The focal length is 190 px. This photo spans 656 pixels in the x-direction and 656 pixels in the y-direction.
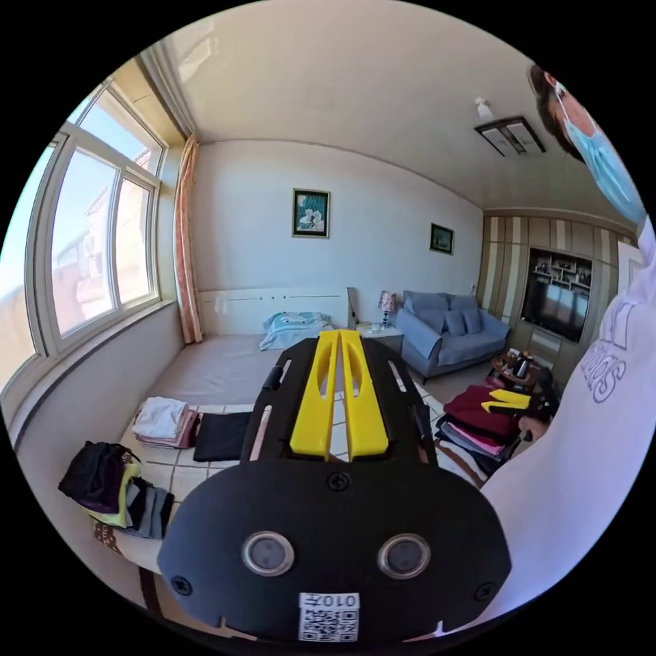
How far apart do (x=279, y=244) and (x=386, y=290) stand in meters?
1.679

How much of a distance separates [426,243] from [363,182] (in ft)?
4.683

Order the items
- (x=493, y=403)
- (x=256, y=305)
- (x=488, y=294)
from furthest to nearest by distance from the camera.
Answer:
1. (x=488, y=294)
2. (x=256, y=305)
3. (x=493, y=403)

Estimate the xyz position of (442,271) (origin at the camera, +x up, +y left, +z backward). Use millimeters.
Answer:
(1137, -2045, -3012)

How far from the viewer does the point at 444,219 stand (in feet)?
8.951

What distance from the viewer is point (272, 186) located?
191.3 cm

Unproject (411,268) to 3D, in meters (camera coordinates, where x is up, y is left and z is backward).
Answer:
(1.062, -1.306, -2.808)

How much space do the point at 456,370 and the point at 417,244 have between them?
81.51 inches

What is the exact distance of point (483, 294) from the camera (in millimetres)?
3329

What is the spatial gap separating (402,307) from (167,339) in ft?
9.964

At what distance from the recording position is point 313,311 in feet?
8.158

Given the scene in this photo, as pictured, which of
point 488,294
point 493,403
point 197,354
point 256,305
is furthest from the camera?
point 488,294

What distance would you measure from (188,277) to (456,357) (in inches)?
133.13

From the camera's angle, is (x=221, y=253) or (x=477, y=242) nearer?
(x=221, y=253)

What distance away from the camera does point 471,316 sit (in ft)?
9.597

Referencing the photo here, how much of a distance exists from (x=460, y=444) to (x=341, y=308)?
2163 mm

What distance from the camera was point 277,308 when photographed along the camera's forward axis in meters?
2.367

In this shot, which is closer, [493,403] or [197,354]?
[493,403]

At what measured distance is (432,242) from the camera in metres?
2.793

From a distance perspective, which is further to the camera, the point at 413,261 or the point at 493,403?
the point at 413,261

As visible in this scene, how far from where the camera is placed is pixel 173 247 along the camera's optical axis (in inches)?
59.95

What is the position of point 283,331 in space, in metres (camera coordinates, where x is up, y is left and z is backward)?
(0.035, 0.507, -2.037)

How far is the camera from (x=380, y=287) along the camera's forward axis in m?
2.747
